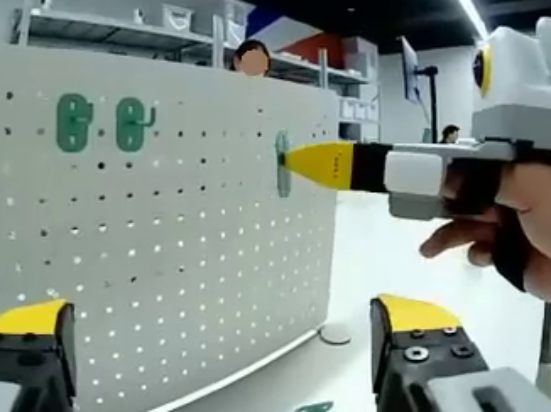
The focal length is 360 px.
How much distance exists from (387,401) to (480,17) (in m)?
5.323

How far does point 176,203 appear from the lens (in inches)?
12.54

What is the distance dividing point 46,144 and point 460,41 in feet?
20.371

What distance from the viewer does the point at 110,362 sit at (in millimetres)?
291

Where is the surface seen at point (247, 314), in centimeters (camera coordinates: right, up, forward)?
(-3.0, -13.3, 42.0)

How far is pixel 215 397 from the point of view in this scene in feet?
1.270

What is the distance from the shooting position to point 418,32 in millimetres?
4783

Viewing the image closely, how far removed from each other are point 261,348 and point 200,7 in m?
3.436

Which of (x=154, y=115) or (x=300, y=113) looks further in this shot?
(x=300, y=113)

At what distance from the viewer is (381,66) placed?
5.193m

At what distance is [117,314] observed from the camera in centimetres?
29.0

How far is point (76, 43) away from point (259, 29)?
228.2 centimetres

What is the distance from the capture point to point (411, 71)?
1.978 metres

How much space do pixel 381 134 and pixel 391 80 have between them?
86.4 centimetres

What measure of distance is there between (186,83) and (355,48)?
4909 mm

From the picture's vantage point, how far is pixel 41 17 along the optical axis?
1606 millimetres

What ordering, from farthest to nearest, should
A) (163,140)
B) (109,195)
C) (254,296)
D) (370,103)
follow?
1. (370,103)
2. (254,296)
3. (163,140)
4. (109,195)

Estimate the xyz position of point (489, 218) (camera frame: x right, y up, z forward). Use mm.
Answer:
(138, -15, 201)

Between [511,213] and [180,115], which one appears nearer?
[511,213]

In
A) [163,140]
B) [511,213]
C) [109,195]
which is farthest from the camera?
[163,140]

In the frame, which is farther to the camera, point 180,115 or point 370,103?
point 370,103

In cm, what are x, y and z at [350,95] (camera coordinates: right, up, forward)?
(98.0, 135.8, 431.7)

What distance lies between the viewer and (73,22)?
71.73 inches
